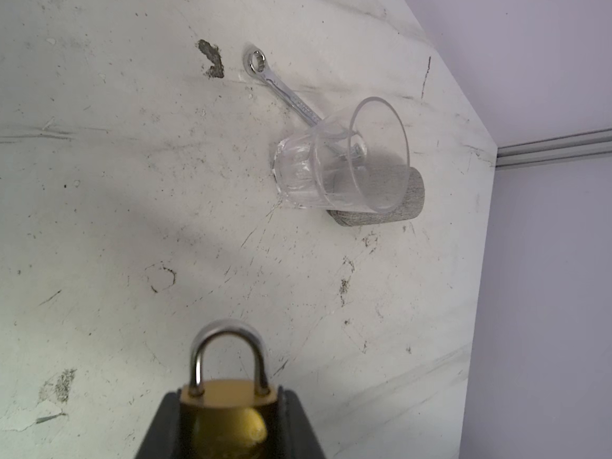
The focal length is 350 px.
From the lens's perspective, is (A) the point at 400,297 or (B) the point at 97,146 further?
(A) the point at 400,297

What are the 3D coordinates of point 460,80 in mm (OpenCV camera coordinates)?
(246, -233, 647)

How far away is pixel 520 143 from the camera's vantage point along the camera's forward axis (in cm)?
76.6

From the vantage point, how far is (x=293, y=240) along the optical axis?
34.5 centimetres

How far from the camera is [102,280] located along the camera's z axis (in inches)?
8.34

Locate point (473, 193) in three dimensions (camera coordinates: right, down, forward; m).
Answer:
(0.270, -0.059, 0.670)

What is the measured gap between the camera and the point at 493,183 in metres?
0.793

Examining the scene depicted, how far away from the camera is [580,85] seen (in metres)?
0.623

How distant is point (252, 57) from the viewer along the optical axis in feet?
0.993

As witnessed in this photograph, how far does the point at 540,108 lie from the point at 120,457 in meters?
0.753

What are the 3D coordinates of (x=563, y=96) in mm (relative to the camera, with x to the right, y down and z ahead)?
(389, -198, 645)

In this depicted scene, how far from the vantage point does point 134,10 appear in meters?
0.228

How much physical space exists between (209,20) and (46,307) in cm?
23.6

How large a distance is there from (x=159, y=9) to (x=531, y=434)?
28.60 inches

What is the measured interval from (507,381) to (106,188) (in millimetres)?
683

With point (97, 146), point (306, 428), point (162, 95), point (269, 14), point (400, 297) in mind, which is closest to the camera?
point (306, 428)

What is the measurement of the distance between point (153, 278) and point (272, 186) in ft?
0.447

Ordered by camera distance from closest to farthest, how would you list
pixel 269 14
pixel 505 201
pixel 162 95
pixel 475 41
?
pixel 162 95
pixel 269 14
pixel 475 41
pixel 505 201

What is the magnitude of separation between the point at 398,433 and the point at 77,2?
20.78 inches

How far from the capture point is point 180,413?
0.269 feet

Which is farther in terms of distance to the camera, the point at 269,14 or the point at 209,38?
the point at 269,14

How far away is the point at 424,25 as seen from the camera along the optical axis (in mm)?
561
